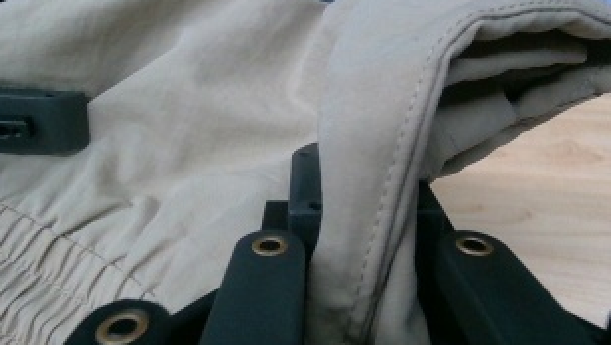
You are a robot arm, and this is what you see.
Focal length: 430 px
Looking through the camera, the trousers @ column 381, row 151 are about 7.0 centimeters away.
The depth of the surface at column 387, row 78 is 7.2 centimeters.
The distance from the camera to the surface at column 2, row 16 is 16.1 centimeters.
The camera sees the surface at column 104, row 145 at a depth of 16.3 centimeters.
From the camera's viewpoint, the closer of the surface at column 296, row 123 and the surface at column 496, row 274 is the surface at column 496, row 274.
The range from the camera to the surface at column 364, row 147 is 7.2 centimeters.
The scene depth at the surface at column 608, row 270 is 27.4 centimeters.
The trousers @ column 381, row 151 lie at a distance from the surface at column 387, row 78 of about 1.2 centimeters.
